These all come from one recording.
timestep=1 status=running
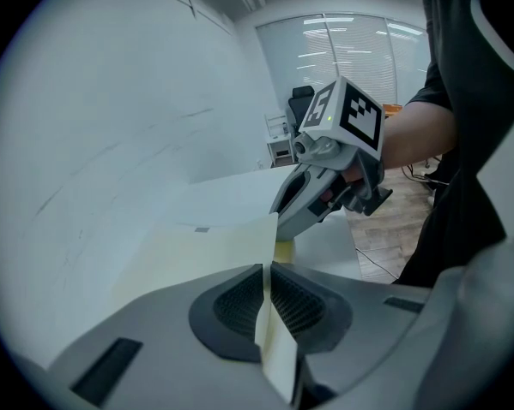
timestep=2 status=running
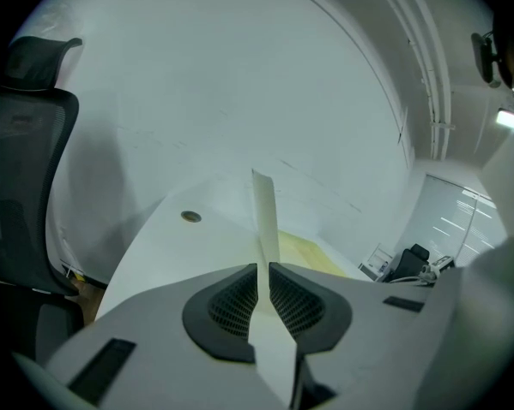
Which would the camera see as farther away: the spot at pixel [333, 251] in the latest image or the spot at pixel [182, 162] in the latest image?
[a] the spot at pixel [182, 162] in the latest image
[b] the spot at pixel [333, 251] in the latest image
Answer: [b]
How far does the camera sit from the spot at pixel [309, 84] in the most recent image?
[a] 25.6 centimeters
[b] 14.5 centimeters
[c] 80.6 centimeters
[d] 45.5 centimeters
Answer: [d]
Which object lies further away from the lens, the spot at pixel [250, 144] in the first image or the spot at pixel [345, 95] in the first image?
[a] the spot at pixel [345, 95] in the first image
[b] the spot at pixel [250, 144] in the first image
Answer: [b]
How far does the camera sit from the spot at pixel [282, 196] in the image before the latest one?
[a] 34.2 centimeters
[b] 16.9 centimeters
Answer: [b]
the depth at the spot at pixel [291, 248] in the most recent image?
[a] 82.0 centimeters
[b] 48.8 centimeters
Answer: [b]
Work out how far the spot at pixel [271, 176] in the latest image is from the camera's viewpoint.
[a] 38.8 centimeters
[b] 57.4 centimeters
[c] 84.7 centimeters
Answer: [b]
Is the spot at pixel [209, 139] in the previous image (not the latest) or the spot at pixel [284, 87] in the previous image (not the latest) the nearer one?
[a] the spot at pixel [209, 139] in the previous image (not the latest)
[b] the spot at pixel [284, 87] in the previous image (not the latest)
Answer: [a]
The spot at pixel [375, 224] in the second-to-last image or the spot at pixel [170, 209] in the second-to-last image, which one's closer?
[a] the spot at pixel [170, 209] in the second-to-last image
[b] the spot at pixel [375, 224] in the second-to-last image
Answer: [a]
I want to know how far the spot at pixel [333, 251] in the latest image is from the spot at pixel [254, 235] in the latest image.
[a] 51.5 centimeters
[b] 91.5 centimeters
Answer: [a]
